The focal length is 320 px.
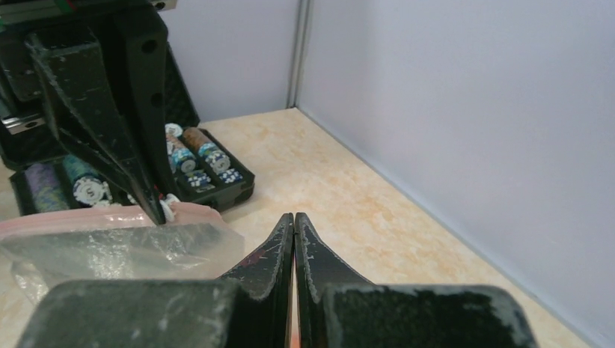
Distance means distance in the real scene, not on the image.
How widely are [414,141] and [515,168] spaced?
7.95 inches

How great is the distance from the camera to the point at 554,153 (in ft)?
1.603

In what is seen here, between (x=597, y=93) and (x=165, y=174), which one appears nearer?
(x=165, y=174)

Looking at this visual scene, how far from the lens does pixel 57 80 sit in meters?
0.127

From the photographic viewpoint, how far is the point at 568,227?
19.38 inches

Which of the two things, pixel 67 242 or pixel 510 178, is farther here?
pixel 510 178

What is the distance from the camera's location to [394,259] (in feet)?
1.805

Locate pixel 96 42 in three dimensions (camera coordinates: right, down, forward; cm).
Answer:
(-8.5, -5.3, 12.8)

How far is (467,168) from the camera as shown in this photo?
1.988ft

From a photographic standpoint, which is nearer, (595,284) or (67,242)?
(67,242)

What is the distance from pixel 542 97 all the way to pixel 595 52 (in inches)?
3.09

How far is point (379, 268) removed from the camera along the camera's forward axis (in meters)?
0.529

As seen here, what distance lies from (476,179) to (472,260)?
0.481 feet

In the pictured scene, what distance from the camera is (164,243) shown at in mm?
205

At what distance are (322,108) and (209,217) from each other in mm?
740

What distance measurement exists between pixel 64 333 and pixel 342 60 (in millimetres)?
840

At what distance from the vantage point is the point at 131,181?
7.27 inches

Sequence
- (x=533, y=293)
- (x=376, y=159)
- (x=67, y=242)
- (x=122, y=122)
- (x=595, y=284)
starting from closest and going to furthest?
1. (x=122, y=122)
2. (x=67, y=242)
3. (x=595, y=284)
4. (x=533, y=293)
5. (x=376, y=159)

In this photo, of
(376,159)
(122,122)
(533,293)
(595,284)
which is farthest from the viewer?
(376,159)

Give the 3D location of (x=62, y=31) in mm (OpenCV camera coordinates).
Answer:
(-95, -55, 123)

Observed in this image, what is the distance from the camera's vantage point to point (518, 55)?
49.8 centimetres

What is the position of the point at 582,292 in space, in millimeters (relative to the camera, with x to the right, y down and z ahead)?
(425, 184, 497)

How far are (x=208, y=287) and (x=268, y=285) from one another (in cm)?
4.0
